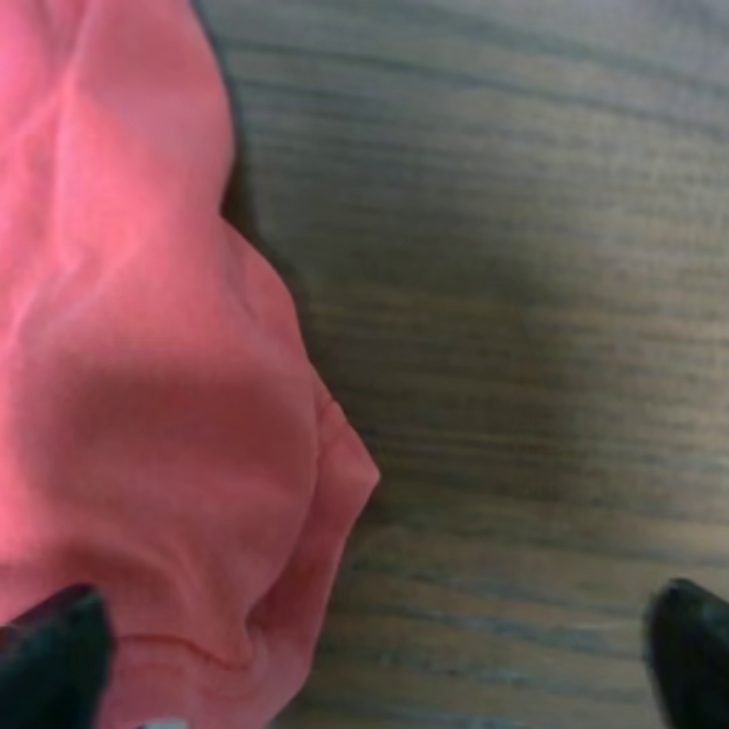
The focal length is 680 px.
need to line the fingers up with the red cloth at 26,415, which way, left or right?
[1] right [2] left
[2]
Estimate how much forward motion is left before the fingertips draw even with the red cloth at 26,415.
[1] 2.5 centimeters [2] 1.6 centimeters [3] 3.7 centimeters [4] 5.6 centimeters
[3]
